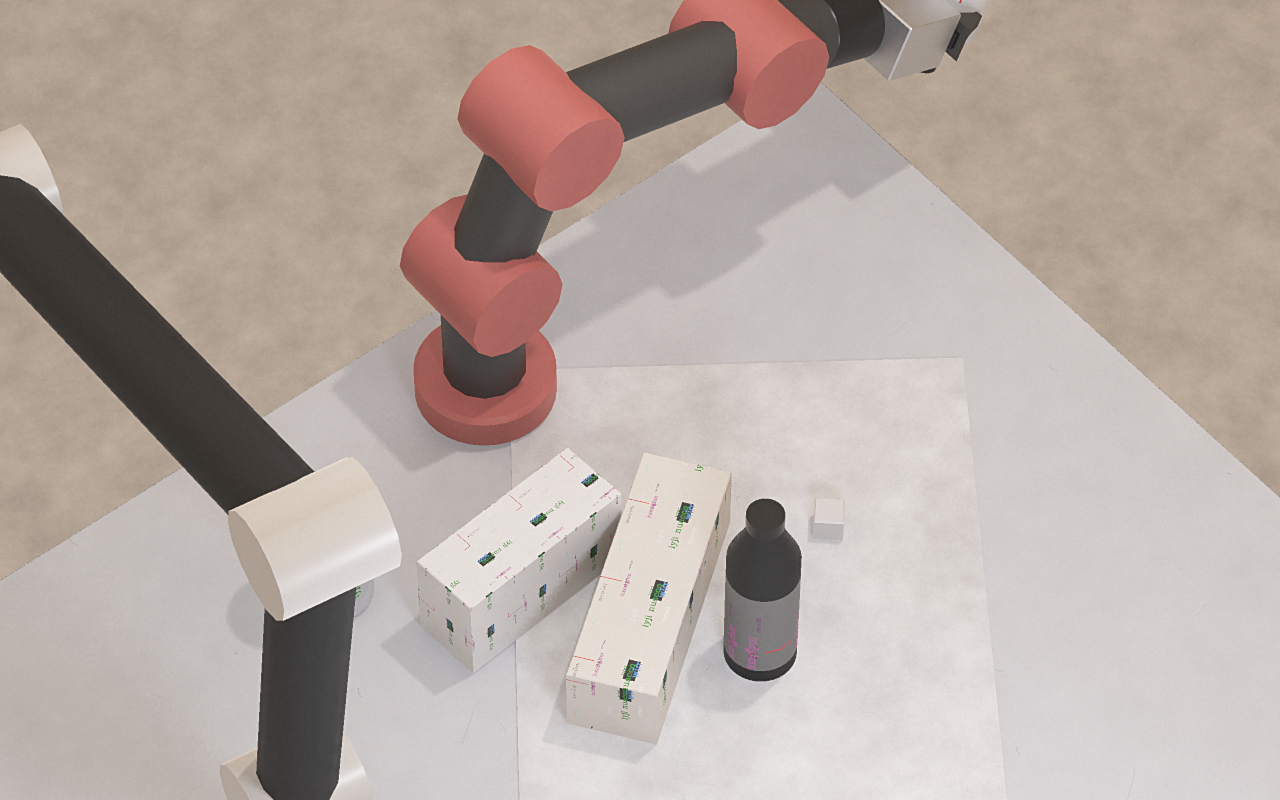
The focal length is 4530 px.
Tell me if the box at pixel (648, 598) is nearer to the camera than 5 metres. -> Yes
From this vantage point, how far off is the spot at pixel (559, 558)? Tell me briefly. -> 3.53 metres.
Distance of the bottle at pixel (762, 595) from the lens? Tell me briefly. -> Estimated at 3.44 metres.
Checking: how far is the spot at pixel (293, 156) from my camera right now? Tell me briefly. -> That's 5.07 metres.
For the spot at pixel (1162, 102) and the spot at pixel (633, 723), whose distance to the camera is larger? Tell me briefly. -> The spot at pixel (1162, 102) is the farther one.
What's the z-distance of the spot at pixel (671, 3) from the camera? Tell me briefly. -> Maybe 5.21 metres.
